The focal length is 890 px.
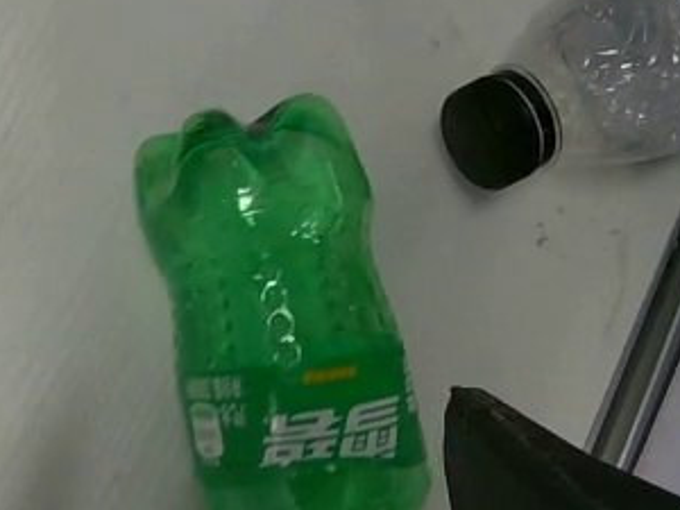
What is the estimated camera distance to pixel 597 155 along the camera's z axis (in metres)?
0.274

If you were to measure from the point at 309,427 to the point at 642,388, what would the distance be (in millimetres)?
145

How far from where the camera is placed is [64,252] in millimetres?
250

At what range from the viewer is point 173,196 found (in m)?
0.221

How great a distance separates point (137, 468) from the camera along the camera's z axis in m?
0.249

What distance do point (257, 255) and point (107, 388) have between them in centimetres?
7.0

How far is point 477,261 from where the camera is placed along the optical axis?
29.4cm

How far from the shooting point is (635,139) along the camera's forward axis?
0.266m

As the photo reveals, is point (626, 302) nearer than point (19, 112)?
No

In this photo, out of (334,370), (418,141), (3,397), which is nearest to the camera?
(334,370)

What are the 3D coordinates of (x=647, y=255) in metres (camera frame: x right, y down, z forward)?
(0.103, 0.001, 0.316)

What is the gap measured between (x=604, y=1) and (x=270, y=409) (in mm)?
149

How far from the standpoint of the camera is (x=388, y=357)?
0.729 ft

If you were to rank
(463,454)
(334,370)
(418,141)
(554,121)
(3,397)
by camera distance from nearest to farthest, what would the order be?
(463,454) → (334,370) → (3,397) → (554,121) → (418,141)

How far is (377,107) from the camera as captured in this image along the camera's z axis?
0.289 m

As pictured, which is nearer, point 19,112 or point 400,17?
point 19,112

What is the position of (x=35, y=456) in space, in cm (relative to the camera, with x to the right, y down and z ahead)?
(-8.6, 5.7, 24.0)

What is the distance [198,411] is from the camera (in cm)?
21.9

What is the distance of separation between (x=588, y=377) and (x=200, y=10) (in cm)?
17.2

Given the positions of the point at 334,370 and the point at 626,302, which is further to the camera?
the point at 626,302

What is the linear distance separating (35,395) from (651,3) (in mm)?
202

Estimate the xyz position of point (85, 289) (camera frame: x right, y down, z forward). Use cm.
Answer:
(-7.4, 1.0, 25.0)

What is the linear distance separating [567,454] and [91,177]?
0.180 metres
